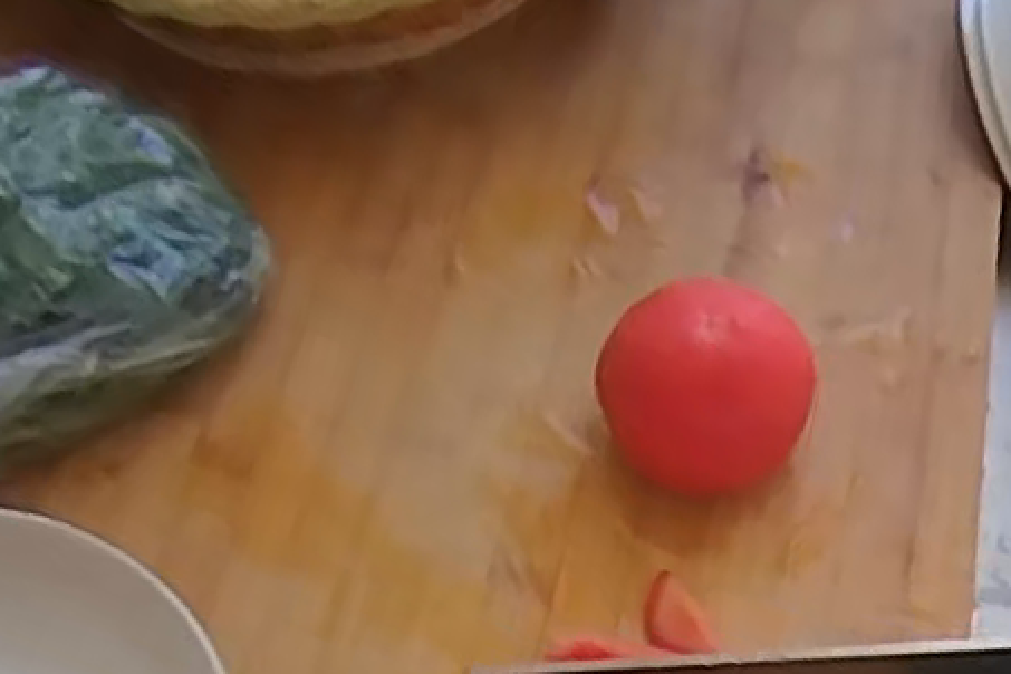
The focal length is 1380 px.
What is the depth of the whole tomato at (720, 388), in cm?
43.5
